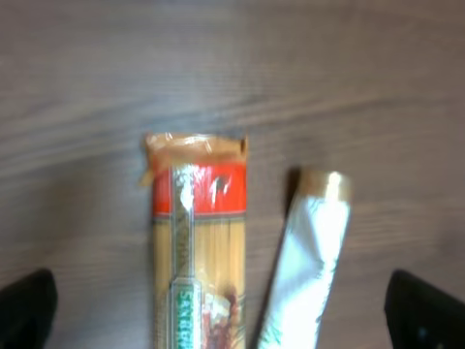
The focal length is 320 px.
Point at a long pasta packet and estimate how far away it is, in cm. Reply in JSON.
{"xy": [194, 174], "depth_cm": 26.2}
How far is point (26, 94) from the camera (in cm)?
25.6
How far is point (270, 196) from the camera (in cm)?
31.9
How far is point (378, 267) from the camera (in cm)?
35.8
